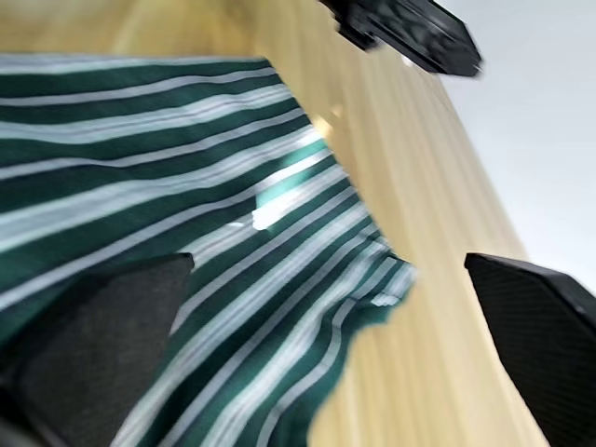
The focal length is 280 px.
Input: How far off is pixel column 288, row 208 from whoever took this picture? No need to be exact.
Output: It's about 22 cm away.
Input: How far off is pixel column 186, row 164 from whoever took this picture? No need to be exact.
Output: It's about 18 cm away.
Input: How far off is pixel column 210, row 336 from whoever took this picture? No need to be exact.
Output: It's about 15 cm away.
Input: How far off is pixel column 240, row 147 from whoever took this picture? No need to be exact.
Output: It's about 21 cm away.
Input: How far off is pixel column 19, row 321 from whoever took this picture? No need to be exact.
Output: It's about 10 cm away.
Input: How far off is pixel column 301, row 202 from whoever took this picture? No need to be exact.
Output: It's about 24 cm away.
